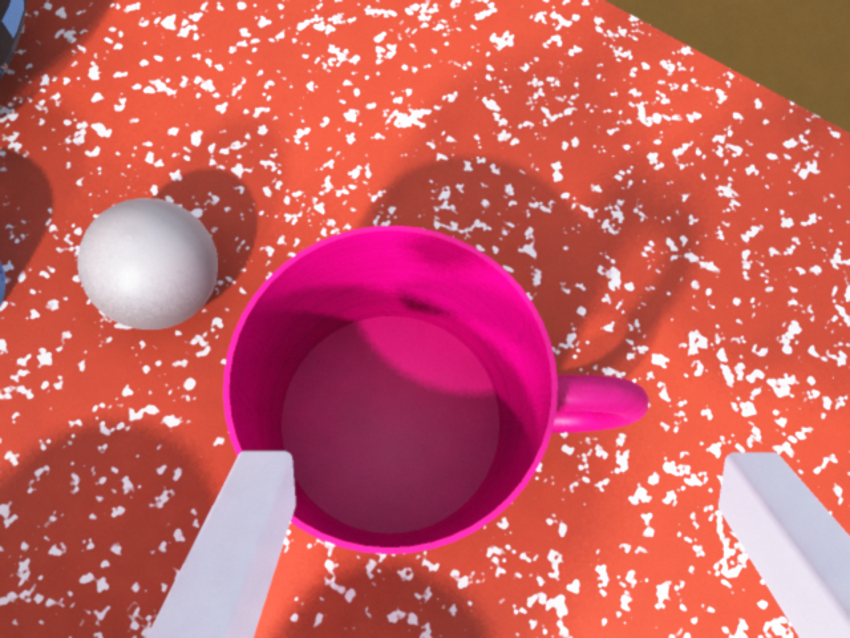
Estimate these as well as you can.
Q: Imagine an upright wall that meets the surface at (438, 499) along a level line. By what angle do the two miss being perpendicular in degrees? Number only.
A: 0
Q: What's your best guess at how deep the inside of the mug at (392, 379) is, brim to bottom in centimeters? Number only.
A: 6
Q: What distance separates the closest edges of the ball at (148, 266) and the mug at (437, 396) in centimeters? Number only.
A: 3
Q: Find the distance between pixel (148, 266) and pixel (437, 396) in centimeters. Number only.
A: 10
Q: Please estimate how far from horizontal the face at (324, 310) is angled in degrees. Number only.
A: 85
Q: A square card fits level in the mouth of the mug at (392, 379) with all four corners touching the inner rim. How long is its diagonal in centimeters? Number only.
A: 8
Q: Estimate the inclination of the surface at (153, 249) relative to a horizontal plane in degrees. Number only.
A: 22
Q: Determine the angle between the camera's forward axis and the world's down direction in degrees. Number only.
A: 17
